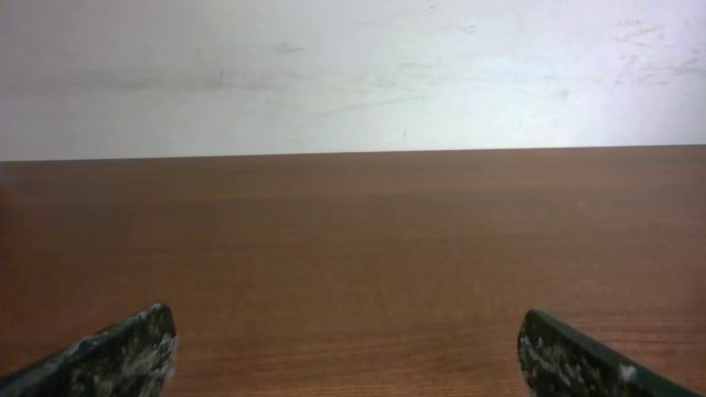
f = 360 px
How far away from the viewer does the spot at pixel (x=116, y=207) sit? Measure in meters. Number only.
0.476

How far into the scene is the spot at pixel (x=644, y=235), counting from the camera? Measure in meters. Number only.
0.418

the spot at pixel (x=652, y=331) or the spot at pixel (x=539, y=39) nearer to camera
spot at pixel (x=652, y=331)

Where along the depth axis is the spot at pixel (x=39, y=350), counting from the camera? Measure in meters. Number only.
0.286

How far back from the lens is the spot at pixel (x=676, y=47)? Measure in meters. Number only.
0.574

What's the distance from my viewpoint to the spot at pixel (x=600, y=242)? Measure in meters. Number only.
0.408

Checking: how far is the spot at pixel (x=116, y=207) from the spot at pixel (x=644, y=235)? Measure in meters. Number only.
0.665

